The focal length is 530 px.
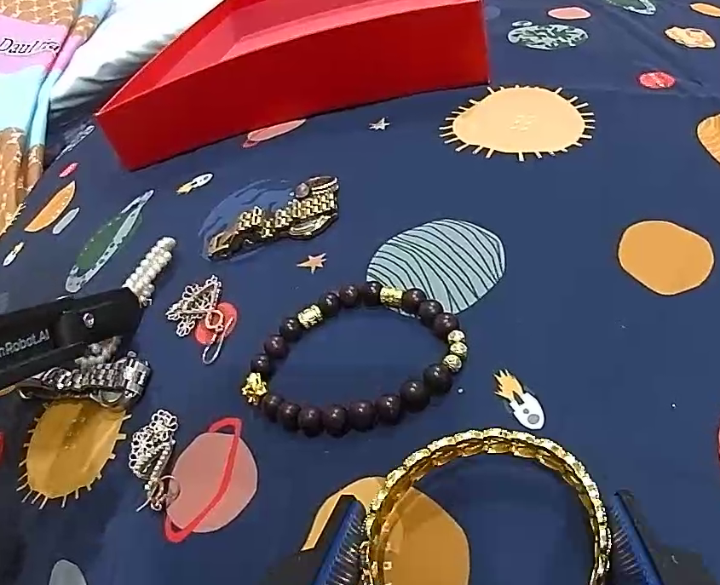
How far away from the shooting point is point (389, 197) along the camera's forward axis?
0.721ft

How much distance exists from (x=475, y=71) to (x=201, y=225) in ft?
0.519

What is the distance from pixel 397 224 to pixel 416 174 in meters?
0.032

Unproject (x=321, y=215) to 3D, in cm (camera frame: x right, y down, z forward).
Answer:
(-1.7, -3.2, 22.0)

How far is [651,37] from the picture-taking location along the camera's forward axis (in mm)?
280

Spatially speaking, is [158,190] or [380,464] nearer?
[380,464]

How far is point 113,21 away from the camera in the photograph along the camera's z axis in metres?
0.684

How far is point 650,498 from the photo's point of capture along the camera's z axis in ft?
0.357

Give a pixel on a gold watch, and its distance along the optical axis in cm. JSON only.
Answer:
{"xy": [280, 218], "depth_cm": 22.4}

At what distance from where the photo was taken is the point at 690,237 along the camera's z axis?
0.160 m

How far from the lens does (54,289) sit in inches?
10.63

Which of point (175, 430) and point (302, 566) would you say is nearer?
point (302, 566)

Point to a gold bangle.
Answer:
[485,546]

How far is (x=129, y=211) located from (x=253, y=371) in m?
0.175

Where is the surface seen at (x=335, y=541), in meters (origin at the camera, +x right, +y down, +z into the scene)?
(-0.007, 0.048, 0.096)

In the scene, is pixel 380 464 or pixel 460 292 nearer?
pixel 380 464

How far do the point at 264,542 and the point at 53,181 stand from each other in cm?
40.8

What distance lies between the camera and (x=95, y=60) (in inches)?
20.72

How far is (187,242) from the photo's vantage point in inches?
9.73

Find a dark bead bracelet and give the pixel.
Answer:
(357, 358)
